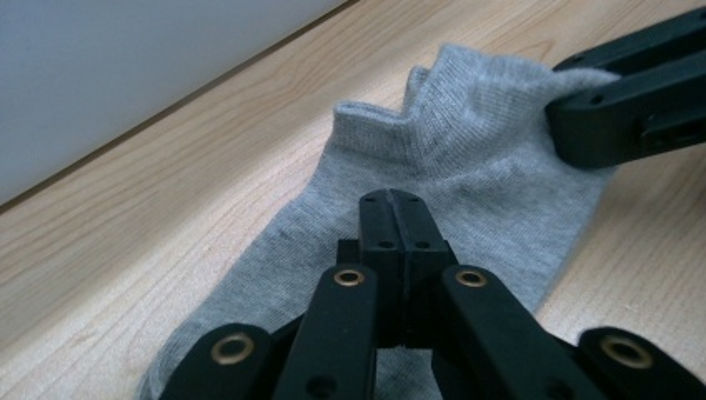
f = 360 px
Kindly provide the distance between the grey ankle sock at 465,157 and pixel 142,272. In cm, please. No need to be exact. Spell it out.
Ten centimetres
Give the depth of the grey ankle sock at 465,157 relative to the camera. In cm, please. No need to be exact. Spell it out.
Ten centimetres
Pixel 595,97 is how far from pixel 500,245, in cm? No need to be exact. Spell it out.
Five centimetres
